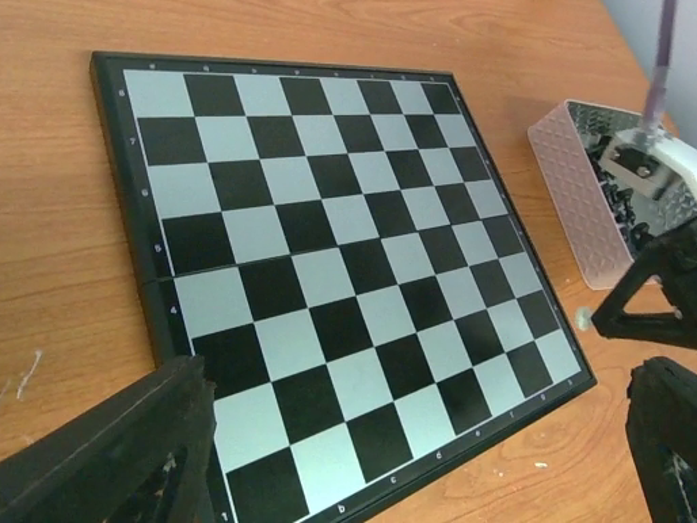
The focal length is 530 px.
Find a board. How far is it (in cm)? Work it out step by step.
Pixel: (330, 244)
Opposite edges: (268, 63), (417, 487)
Size in the image = sqrt((417 - 268)^2 + (487 - 63)^2) = 449 px
Real size: about 27.9 cm
Distance = focal length * real size / size in the image = 530 * 27.9 / 449 = 32.9 cm
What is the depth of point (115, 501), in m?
0.074
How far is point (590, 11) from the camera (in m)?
0.756
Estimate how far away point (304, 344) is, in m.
0.283
